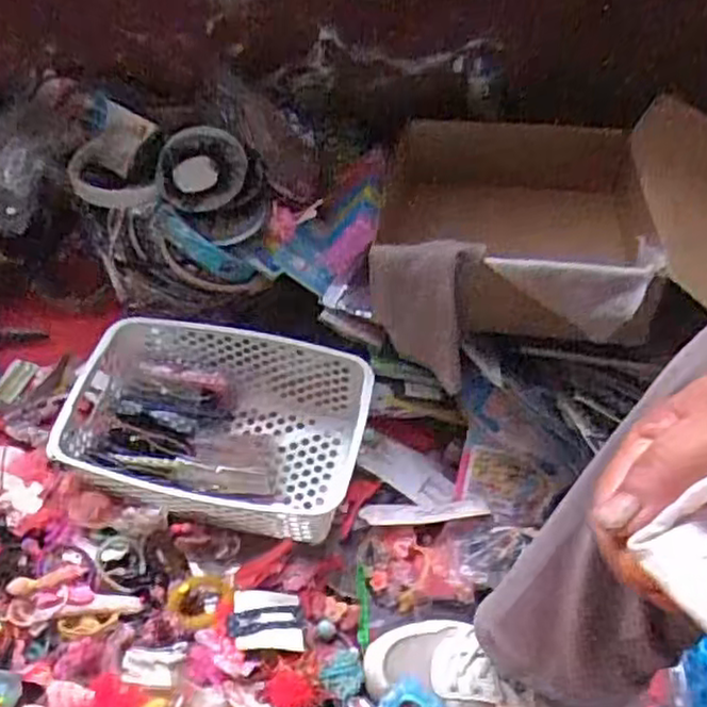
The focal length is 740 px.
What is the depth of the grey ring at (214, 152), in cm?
80.6
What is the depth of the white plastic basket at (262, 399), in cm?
77.9
